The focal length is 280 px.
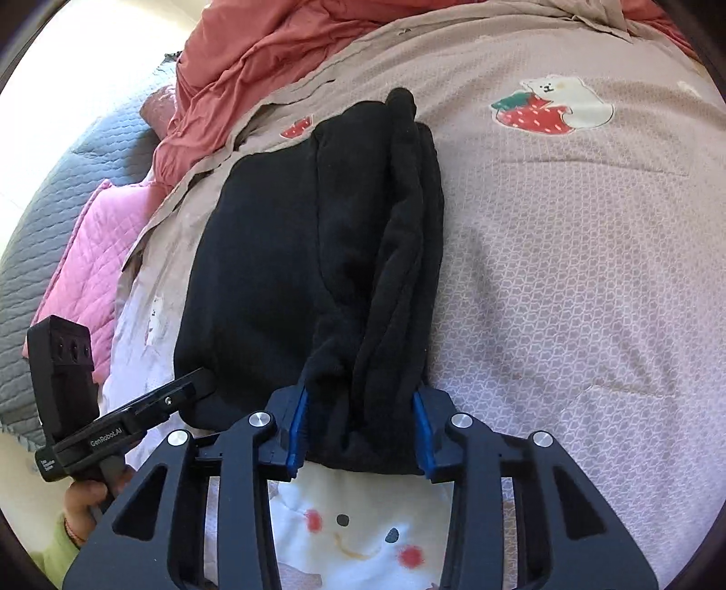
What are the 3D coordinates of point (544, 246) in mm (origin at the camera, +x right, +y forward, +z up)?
(88, 110, 25)

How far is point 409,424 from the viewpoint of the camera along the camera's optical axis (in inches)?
3.53

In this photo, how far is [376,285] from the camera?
105mm

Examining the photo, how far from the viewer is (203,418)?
5.71 inches

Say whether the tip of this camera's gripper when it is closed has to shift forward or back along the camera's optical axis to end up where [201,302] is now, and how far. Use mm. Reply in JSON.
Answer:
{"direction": "forward", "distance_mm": 32}

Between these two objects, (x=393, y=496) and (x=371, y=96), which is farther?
(x=371, y=96)

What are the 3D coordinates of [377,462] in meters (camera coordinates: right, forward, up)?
(0.007, 0.097, -0.065)

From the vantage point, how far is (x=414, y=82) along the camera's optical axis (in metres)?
0.228

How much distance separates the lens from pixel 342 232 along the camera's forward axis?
116 mm

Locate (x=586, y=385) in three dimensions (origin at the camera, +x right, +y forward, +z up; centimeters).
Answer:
(8.8, 7.8, -3.4)

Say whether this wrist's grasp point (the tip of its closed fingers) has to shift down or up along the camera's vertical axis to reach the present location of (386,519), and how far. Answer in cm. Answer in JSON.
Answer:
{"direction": "down", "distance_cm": 6.5}

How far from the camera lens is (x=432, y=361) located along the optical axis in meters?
0.121

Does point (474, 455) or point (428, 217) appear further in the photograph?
point (428, 217)

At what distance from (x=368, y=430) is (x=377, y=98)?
306 mm

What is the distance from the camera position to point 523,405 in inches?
3.57

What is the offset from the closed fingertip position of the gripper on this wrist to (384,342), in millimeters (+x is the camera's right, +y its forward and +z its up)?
(7, -35, 22)

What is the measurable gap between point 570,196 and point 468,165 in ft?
0.226

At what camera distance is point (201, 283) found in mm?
169

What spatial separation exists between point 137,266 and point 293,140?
0.575 metres

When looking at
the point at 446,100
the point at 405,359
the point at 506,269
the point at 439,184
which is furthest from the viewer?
the point at 446,100

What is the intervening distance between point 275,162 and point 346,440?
19.6 cm

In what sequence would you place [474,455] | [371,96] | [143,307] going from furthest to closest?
[143,307], [371,96], [474,455]

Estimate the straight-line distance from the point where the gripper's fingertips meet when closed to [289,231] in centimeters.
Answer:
8.3

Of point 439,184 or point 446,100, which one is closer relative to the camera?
point 439,184

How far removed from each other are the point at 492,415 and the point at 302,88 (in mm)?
517

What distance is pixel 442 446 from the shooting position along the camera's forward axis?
7.0 centimetres

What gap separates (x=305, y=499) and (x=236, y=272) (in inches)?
5.30
